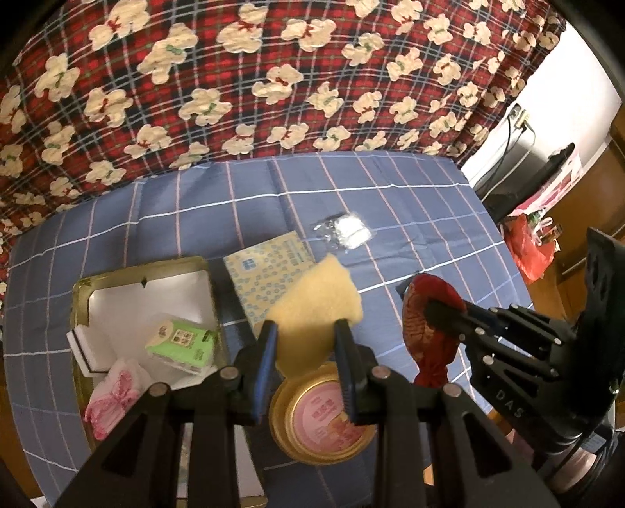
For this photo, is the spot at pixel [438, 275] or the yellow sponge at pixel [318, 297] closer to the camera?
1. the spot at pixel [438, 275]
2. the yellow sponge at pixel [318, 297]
2. the yellow sponge at pixel [318, 297]
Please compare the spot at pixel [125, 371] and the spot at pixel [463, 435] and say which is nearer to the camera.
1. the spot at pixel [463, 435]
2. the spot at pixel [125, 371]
1. the spot at pixel [463, 435]
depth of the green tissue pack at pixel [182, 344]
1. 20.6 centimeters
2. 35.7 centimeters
1. 20.6 centimeters
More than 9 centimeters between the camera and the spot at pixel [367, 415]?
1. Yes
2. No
2. No
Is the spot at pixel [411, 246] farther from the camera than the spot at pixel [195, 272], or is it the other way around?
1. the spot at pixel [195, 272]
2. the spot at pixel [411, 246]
2. the spot at pixel [411, 246]
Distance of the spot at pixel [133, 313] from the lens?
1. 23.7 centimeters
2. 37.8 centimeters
1. 23.7 centimeters
